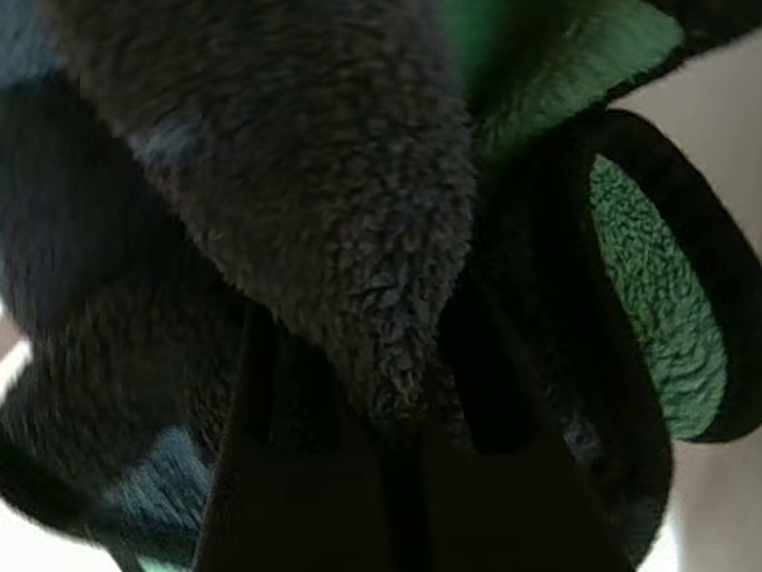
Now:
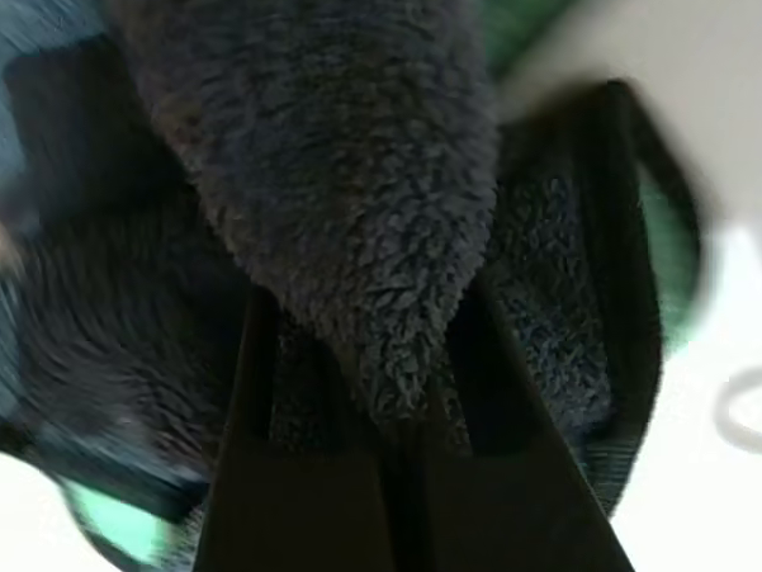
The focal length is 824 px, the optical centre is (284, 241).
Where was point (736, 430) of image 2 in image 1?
hidden
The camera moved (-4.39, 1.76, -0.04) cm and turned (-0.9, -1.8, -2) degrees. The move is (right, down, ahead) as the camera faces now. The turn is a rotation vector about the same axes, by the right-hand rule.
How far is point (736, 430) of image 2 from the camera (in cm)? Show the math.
Same point in image 1: hidden, so can't triangulate
Depth by eye ≈ 18.2 cm
